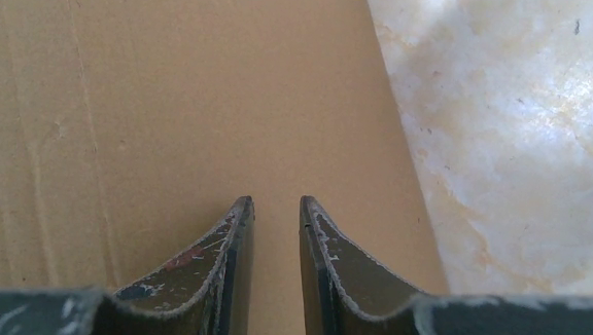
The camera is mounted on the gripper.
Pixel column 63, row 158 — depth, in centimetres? 12.4 centimeters.
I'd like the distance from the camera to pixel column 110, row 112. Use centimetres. 13.6 centimeters.
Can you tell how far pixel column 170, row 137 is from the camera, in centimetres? 14.9 centimeters.
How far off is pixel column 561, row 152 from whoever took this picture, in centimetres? 20.7 centimeters.
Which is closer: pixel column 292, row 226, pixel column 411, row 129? Pixel column 292, row 226.
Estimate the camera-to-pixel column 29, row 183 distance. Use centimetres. 11.7 centimeters.
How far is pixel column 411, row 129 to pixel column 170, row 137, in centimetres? 15.3 centimeters.
